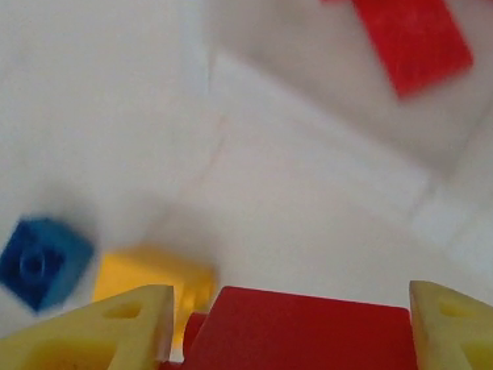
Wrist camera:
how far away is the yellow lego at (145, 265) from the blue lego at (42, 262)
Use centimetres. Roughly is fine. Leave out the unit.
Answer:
5
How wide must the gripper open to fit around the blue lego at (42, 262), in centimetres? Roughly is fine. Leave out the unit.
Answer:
4
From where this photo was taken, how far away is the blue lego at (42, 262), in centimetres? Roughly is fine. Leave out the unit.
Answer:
23
